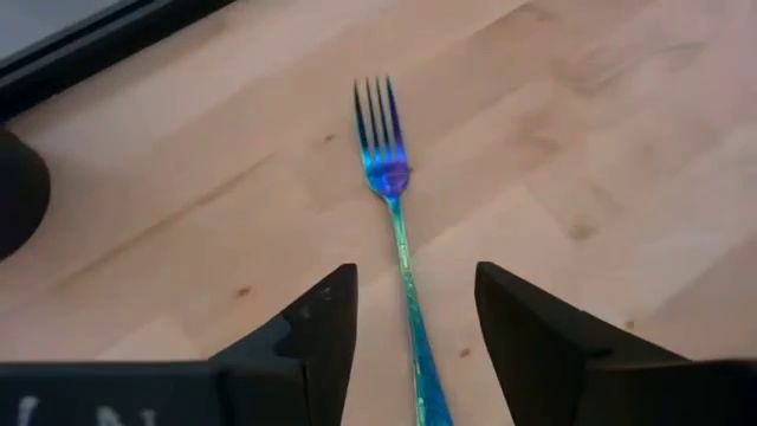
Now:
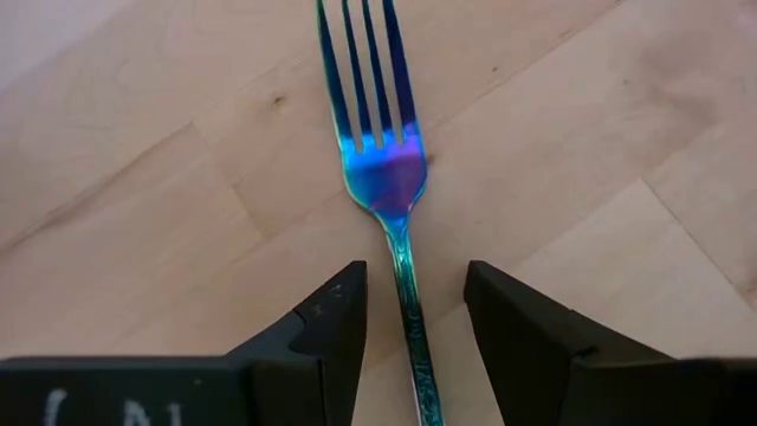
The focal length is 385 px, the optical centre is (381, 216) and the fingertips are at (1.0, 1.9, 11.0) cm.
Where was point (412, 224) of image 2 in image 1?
[402, 202]
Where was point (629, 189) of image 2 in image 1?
[515, 186]
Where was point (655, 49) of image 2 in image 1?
[528, 115]
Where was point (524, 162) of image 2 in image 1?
[462, 172]
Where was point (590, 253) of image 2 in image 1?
[494, 219]
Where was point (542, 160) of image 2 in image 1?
[471, 170]
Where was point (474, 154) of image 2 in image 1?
[436, 167]
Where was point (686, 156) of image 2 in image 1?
[544, 169]
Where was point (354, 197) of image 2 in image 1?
[370, 186]
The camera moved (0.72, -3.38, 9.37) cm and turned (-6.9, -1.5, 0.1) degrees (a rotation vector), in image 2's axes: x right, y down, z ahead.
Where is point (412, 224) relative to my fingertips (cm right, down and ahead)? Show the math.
Match in image 1: (402, 202)
Lens distortion: small
With the camera's turn undone = (402, 202) rotated by (6.9, 1.5, -0.1) degrees = (412, 155)
Parallax in y = 155 - 224 = -69 px
Pixels from centre = 155 - 216 = -61 px
Depth = (focal length * move down - pixels from centre * move ahead) / parallax = (385 * (-3.38) - (-61) * 9.37) / (-69) = (-1301.3 - (-571.57)) / (-69) = -729.73 / (-69) = 10.6 cm
Right of the camera = (x - centre x) * depth / focal length = (412 - 381) * 10.6 / 385 = 0.9 cm
Down from the camera = (y - centre y) * depth / focal length = (224 - 216) * 10.6 / 385 = 0.2 cm
From the fingertips = (right, down, depth) - fingertips = (0.9, 0.2, 10.6) - (1.0, 1.9, 11.0) = (-0.1, -1.7, -0.4) cm
Between the fingers? maybe
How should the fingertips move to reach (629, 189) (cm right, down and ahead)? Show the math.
Match in image 1: (515, 186)
Lens distortion: small
With the camera's turn undone = (515, 186) rotated by (6.9, 1.5, -0.1) degrees = (529, 138)
Parallax in x = 529 - 629 = -100 px
Pixels from centre = 529 - 381 = 148 px
Depth = (focal length * move right - pixels from centre * move ahead) / parallax = (385 * 0.72 - 148 * 9.37) / (-100) = (277.2 - 1386.76) / (-100) = -1109.56 / (-100) = 11.1 cm
Right of the camera: about 7.3 cm
Down from the camera: about -0.8 cm
From the fingertips = (right, down, depth) - fingertips = (7.3, -0.8, 11.1) - (1.0, 1.9, 11.0) = (6.3, -2.7, 0.1) cm
Between the fingers? no
